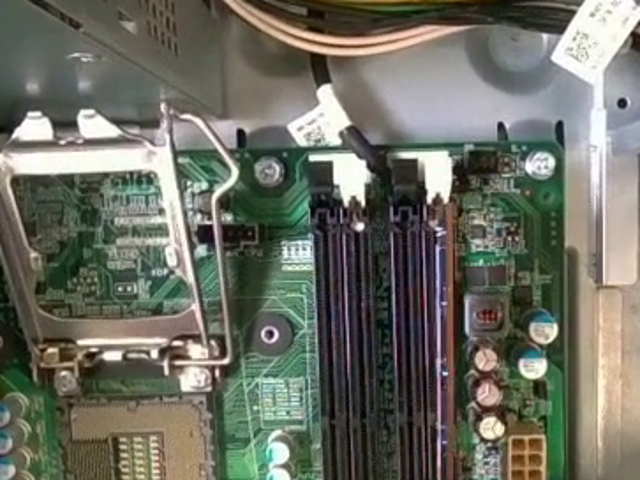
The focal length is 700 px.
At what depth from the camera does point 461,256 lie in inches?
7.18

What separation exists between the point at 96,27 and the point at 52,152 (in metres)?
0.060

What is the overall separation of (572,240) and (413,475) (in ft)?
0.256

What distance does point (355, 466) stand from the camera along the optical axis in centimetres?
18.3

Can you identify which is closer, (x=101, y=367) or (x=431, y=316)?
(x=431, y=316)

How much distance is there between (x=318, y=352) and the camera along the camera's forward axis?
184 millimetres

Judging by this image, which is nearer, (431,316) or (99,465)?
(431,316)

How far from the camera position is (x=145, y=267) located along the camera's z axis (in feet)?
0.631

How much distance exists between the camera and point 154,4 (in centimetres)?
14.4

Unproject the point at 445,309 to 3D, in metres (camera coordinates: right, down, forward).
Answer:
(0.031, 0.017, 0.169)

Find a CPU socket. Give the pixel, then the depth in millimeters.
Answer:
[136,468], 193 millimeters

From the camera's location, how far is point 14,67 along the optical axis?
13.1cm

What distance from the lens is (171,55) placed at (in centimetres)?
15.4

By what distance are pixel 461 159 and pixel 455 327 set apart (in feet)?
0.144

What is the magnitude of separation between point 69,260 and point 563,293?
0.133 metres

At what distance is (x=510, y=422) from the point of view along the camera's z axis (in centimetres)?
17.8

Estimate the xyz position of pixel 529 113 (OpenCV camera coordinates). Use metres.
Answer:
(0.059, -0.035, 0.192)

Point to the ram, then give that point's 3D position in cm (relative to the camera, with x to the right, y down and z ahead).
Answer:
(446,385), at (3.2, 3.6, 16.9)
